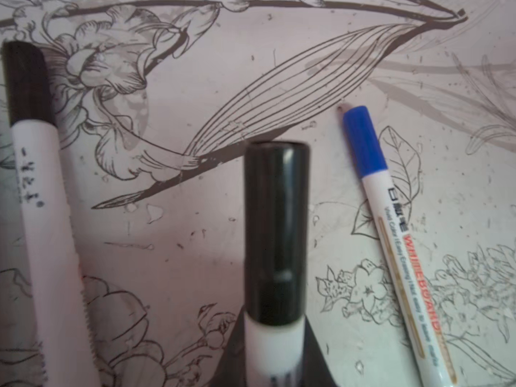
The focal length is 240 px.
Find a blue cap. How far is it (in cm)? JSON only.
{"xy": [370, 162], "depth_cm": 12.4}
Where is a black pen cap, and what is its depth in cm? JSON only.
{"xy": [26, 74], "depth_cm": 10.0}
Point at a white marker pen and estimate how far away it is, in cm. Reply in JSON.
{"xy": [72, 377], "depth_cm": 7.9}
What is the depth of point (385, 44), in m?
0.16
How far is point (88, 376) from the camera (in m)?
0.08
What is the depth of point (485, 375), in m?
0.12
